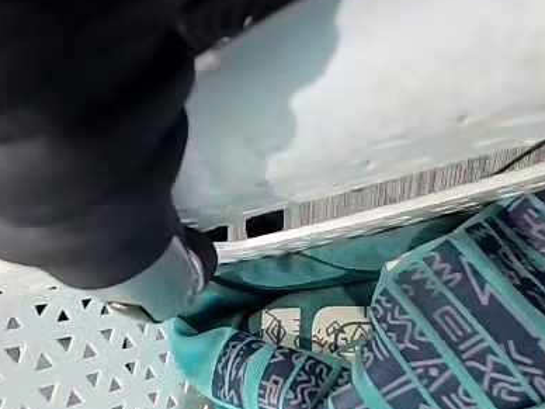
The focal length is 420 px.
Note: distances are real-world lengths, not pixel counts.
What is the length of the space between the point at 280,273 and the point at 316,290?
0.055 ft

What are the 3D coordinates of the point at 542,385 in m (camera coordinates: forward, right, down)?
(0.120, 0.074, 0.050)

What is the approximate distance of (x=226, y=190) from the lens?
0.282ft

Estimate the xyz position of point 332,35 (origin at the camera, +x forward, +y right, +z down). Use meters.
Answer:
(0.063, 0.009, -0.025)

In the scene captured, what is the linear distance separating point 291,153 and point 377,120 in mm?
16

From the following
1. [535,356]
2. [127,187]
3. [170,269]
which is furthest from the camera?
[535,356]

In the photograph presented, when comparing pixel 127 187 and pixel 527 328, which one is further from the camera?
pixel 527 328

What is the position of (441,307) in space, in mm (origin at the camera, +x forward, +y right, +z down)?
(136, 53, 33)

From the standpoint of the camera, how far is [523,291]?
13.0cm

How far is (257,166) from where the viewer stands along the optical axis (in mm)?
80

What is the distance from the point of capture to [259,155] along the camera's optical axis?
7.8 cm

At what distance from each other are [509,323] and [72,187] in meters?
0.12

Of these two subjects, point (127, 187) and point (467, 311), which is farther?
point (467, 311)

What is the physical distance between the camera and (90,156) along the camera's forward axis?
0.05m

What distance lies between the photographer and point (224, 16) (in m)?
0.07

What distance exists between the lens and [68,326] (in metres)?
0.16

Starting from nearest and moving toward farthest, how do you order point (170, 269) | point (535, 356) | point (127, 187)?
point (127, 187), point (170, 269), point (535, 356)

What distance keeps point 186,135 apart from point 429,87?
0.04 metres

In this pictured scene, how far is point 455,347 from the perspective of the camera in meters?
0.13

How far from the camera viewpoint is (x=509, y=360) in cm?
12.5

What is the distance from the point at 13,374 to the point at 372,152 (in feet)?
0.46

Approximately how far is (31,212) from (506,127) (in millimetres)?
72

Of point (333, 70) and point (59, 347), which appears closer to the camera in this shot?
point (333, 70)
